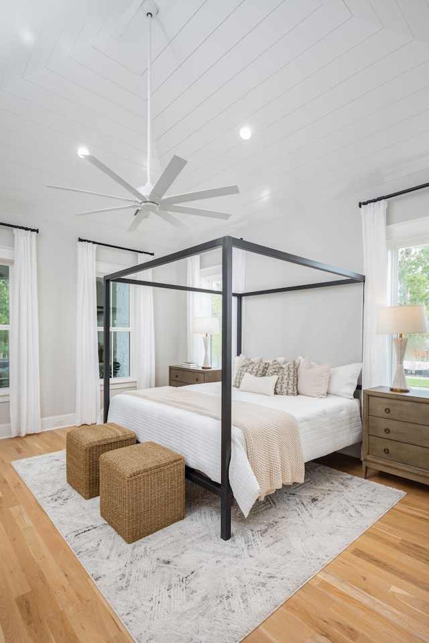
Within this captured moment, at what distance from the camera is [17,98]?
2932 mm

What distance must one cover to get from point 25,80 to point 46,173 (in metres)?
1.07

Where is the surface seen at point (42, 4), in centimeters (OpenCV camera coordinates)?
(-106, -195, 216)

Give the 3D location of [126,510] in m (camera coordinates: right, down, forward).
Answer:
(-0.50, 1.07, 1.99)

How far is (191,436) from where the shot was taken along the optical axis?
2.38 metres

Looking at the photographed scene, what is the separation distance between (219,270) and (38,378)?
2688mm

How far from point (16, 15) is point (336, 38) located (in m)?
2.05

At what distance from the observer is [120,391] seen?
508cm

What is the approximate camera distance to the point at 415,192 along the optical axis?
3.02 meters

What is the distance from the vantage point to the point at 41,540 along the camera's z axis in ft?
6.65

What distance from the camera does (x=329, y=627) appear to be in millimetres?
1428

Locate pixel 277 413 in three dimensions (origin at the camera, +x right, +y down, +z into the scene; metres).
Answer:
(0.44, 0.65, 2.48)

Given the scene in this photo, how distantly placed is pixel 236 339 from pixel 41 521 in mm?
2931

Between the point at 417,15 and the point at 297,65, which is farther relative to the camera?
the point at 297,65

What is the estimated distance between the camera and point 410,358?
126 inches

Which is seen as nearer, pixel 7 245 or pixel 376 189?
pixel 376 189

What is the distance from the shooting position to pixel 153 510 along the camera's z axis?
6.82 ft

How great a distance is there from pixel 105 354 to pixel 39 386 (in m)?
1.50

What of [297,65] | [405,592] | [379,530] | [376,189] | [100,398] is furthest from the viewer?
[100,398]

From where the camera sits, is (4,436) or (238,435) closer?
(238,435)

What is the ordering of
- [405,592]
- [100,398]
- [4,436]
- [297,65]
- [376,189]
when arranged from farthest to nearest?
[100,398], [4,436], [376,189], [297,65], [405,592]

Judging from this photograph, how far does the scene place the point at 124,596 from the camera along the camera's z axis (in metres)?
1.59

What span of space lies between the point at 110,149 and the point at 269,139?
1.62 metres
